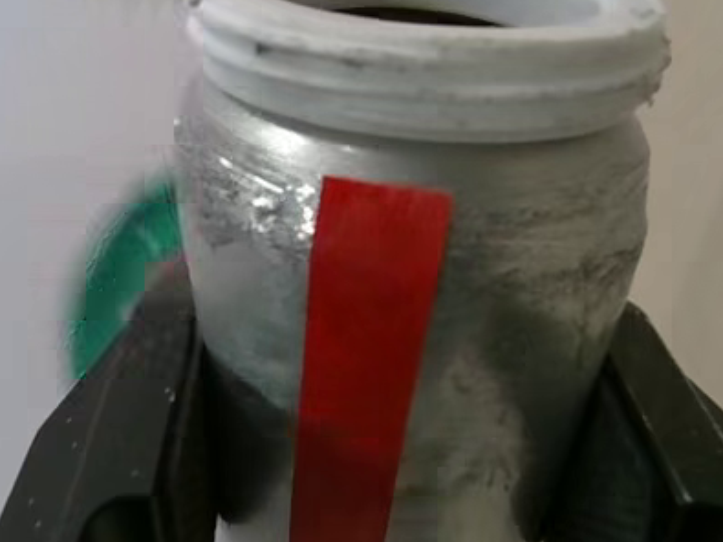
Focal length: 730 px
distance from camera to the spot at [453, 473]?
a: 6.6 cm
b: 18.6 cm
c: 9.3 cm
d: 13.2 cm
a: 6.6 cm

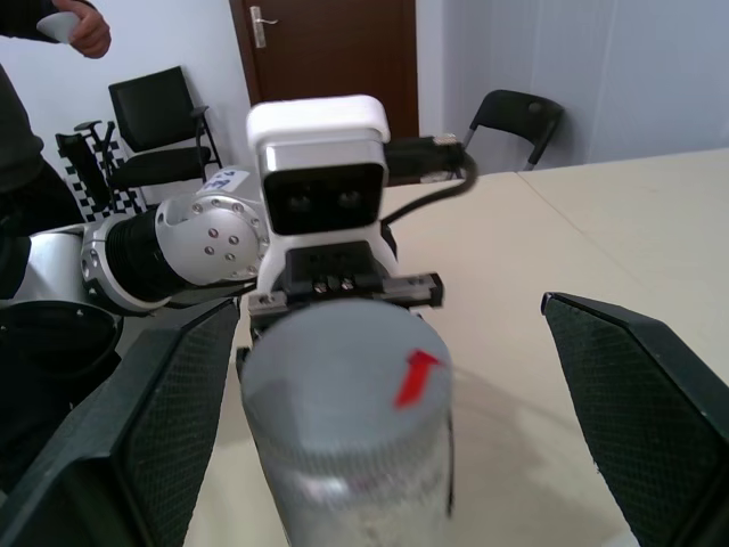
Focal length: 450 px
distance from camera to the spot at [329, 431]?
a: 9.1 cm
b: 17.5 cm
a: 9.1 cm

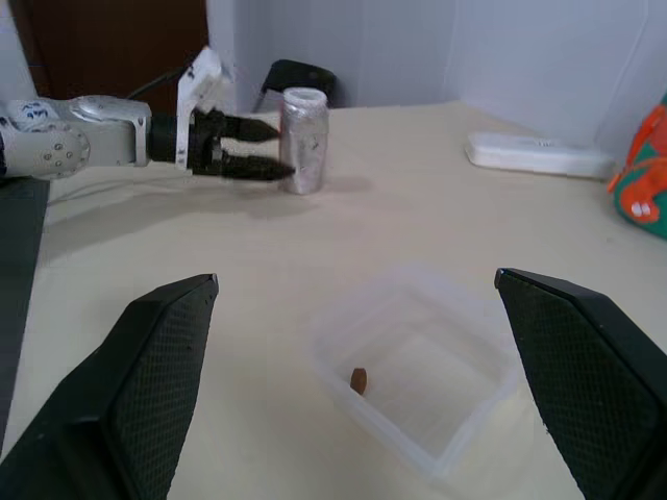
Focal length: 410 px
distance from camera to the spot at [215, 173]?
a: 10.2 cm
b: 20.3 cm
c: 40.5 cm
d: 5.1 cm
c: 40.5 cm

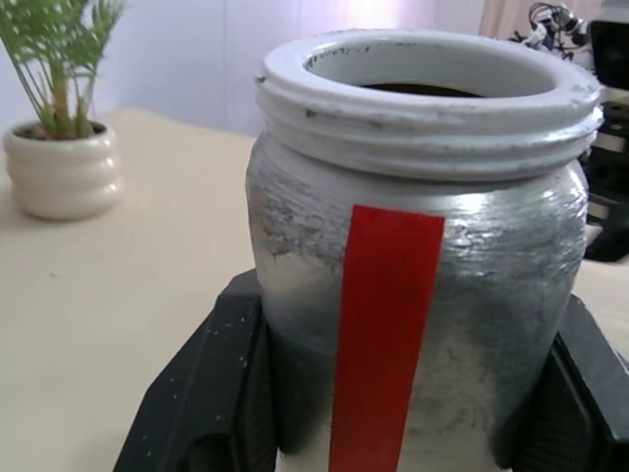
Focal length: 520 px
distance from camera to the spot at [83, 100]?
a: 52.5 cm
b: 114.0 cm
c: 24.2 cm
a: 52.5 cm

